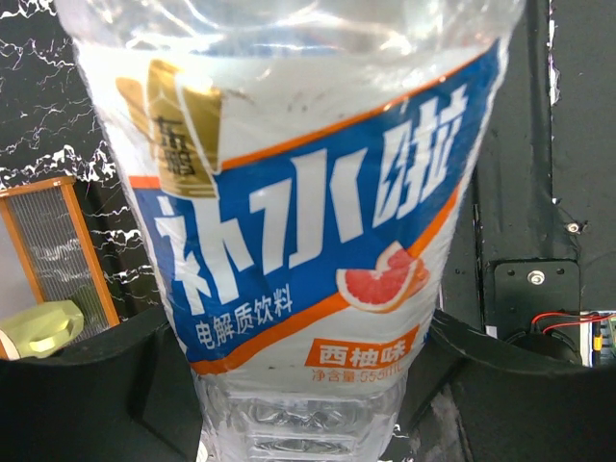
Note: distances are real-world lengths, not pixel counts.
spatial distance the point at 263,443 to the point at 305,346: 45 millimeters
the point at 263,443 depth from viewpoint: 100 millimeters
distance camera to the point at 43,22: 492 millimeters
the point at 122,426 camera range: 70 millimeters
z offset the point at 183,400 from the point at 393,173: 45 millimeters
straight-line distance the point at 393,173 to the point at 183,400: 81 millimeters
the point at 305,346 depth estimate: 74 millimeters
